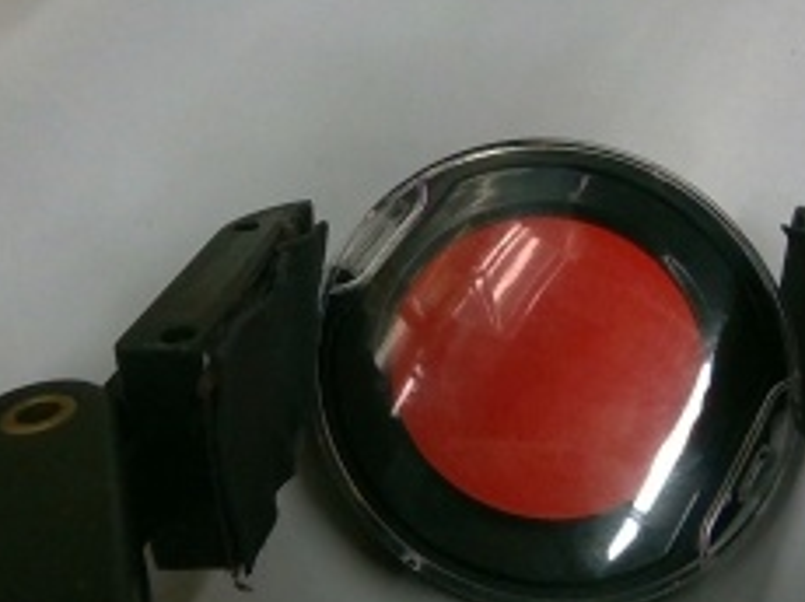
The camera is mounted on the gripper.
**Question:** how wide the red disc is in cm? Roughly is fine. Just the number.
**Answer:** 3

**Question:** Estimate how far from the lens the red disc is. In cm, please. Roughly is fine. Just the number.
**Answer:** 9

